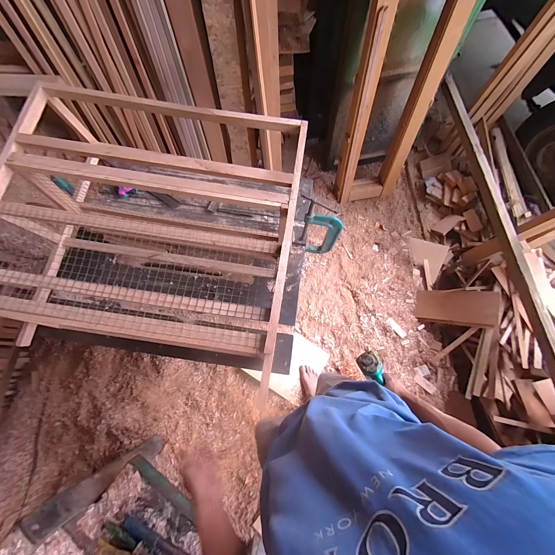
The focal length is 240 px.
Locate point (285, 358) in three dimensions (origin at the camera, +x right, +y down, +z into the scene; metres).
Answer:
(0.025, 0.241, 0.722)

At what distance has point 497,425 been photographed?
45.97 inches

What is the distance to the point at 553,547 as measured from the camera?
152 mm

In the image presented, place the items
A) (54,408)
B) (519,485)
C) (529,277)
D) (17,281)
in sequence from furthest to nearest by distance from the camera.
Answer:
(54,408), (529,277), (17,281), (519,485)

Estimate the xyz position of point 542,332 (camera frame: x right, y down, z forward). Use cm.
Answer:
(109.7, 22.6, 100.4)

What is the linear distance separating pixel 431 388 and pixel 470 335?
1.157ft

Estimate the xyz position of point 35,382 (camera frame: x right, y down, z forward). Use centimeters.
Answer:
(-122.2, 52.8, 122.7)

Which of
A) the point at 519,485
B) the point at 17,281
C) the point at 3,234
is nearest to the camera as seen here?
the point at 519,485

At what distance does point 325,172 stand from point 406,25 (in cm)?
84.8

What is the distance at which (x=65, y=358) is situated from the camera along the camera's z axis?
134.2 centimetres

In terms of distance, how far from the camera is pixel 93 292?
0.471 m

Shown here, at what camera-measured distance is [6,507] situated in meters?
1.095

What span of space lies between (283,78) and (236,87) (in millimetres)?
456

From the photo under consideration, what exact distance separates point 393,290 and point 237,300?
1.338 metres

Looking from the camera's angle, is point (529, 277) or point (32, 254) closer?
point (529, 277)

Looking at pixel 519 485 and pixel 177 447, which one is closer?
pixel 519 485

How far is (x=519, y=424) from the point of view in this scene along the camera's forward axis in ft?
3.405

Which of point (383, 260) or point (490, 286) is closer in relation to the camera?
point (490, 286)

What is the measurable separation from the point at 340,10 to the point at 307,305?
57.94 inches

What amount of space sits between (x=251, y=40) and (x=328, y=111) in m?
0.750

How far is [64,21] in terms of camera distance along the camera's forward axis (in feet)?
3.295

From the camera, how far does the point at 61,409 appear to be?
121.0cm

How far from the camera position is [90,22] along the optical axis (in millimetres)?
1001
